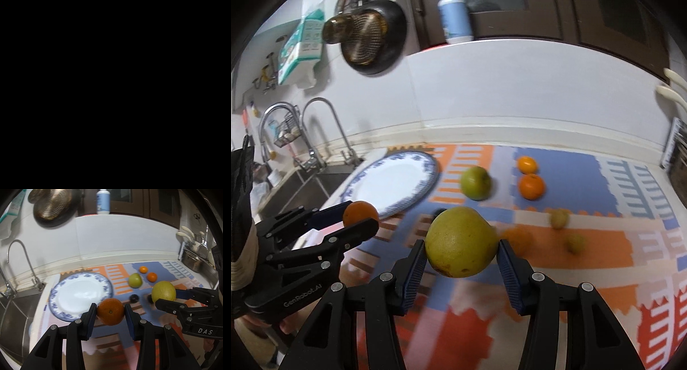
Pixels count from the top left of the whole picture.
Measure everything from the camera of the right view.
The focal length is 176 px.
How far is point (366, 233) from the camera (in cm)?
13.8
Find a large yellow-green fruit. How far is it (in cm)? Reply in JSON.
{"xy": [461, 244], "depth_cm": 9.7}
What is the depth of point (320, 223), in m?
0.135
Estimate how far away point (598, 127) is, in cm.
29.9
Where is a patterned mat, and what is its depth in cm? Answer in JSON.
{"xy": [586, 250], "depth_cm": 17.2}
